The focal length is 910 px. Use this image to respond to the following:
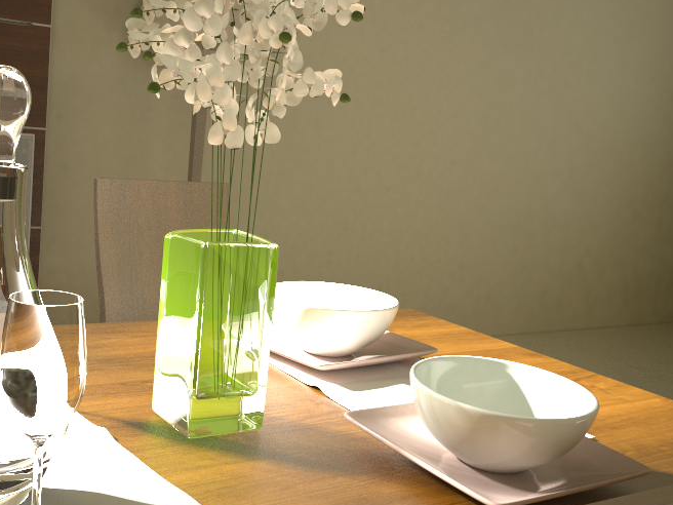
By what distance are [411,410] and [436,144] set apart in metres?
3.85

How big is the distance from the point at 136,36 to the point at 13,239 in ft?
1.15

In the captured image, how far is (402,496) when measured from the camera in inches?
40.7

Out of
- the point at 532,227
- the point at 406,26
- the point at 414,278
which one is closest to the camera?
the point at 406,26

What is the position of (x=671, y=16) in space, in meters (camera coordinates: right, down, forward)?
(2.15, -1.51, 5.97)

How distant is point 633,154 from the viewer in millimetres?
5999

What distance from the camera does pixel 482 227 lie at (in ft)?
17.4

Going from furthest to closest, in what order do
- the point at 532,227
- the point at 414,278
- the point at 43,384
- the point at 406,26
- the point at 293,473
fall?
the point at 532,227 > the point at 414,278 > the point at 406,26 > the point at 293,473 > the point at 43,384

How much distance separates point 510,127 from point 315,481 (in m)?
4.48

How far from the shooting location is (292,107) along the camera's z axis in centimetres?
440

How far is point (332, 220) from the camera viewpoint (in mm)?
4661

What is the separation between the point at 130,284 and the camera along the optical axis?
2.08m

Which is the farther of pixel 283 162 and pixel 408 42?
pixel 408 42

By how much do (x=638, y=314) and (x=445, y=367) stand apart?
5492 millimetres

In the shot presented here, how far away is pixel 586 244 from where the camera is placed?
589 centimetres

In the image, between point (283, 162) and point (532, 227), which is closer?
point (283, 162)

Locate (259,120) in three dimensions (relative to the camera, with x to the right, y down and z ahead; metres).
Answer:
(-0.10, -0.16, 1.13)

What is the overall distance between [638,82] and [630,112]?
194 millimetres

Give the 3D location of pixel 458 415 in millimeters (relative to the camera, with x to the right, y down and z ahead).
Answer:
(140, 187, 1049)

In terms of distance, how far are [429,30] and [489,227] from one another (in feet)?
3.99

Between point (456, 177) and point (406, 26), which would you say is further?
point (456, 177)

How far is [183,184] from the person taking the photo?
2.19 m

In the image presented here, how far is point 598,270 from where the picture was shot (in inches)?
237
